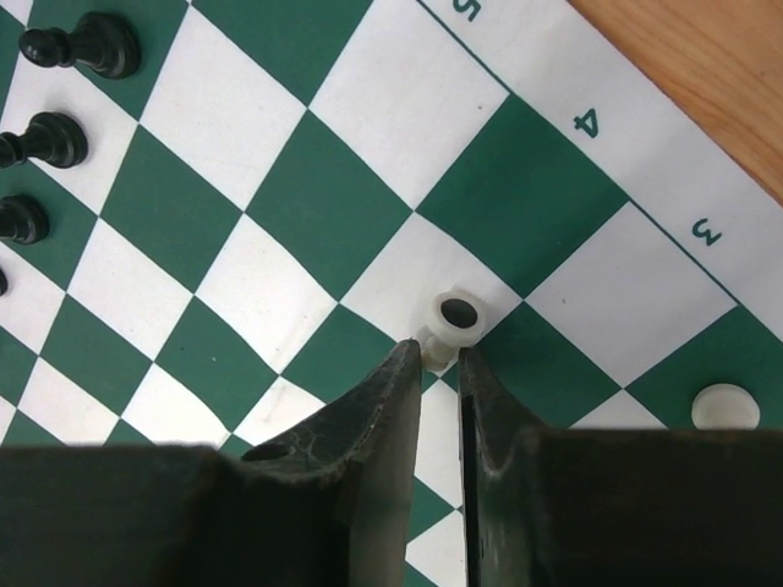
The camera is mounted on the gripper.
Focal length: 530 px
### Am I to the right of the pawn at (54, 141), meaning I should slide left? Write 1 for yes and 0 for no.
1

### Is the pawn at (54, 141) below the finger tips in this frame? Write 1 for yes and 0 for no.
0

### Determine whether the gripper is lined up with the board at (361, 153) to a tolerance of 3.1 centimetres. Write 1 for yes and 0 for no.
0

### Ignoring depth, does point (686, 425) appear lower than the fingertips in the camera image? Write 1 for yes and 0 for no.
1

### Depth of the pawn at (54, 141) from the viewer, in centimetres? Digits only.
14.4

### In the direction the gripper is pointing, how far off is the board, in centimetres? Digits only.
2.9

